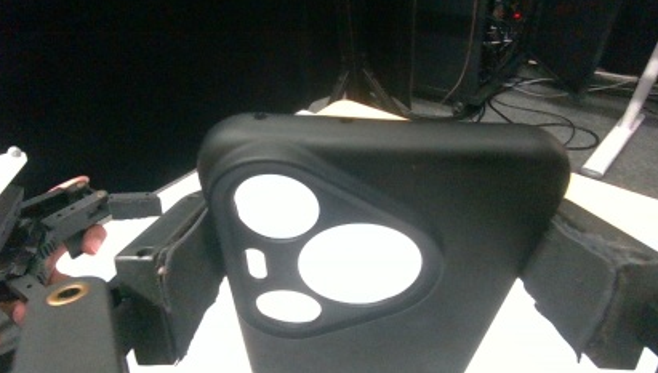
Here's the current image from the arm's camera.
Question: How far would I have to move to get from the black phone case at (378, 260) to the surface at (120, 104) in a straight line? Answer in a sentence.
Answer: The real-world distance between the black phone case at (378, 260) and the surface at (120, 104) is approximately 110.0 cm.

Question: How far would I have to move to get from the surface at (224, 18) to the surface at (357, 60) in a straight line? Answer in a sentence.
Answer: The real-world distance between the surface at (224, 18) and the surface at (357, 60) is approximately 58.3 cm.

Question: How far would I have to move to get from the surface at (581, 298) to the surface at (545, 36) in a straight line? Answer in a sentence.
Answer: The real-world distance between the surface at (581, 298) and the surface at (545, 36) is approximately 198.5 cm.

